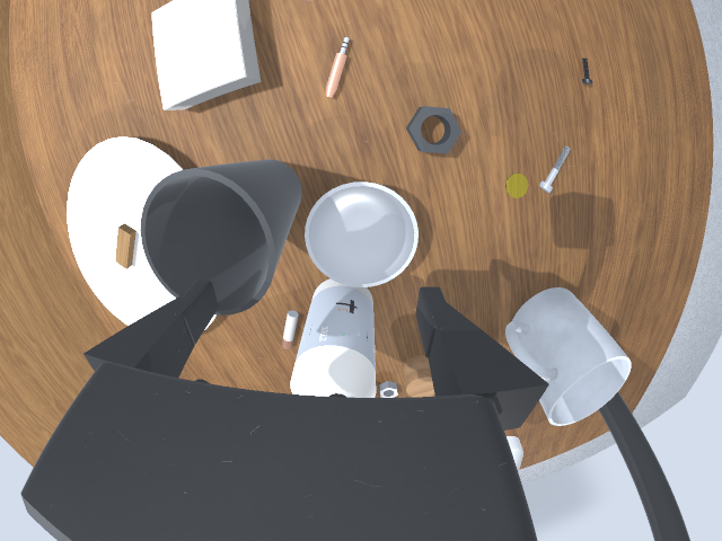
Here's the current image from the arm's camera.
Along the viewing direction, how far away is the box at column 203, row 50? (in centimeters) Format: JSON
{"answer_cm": 13.6}
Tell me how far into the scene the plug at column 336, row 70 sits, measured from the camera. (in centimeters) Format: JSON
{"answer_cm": 16.6}
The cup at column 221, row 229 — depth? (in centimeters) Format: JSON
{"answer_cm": 18.2}
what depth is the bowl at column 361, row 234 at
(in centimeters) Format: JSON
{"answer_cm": 22.7}
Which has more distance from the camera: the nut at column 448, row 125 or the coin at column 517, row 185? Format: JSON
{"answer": "coin"}
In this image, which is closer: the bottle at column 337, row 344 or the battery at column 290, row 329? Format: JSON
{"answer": "bottle"}
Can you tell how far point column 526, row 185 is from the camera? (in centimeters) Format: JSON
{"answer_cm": 20.5}
